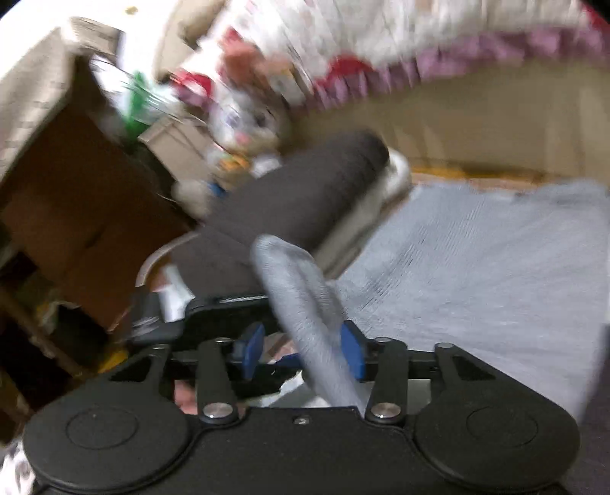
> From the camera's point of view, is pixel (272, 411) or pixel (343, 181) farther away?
Pixel (343, 181), by depth.
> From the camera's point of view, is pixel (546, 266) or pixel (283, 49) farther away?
Pixel (283, 49), by depth.
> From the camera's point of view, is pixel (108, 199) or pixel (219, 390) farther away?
Pixel (108, 199), by depth.
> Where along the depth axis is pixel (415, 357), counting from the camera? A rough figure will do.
Looks like 9cm.
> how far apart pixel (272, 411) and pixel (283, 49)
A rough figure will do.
Around 67cm.
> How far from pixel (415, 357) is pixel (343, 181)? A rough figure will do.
Around 32cm.
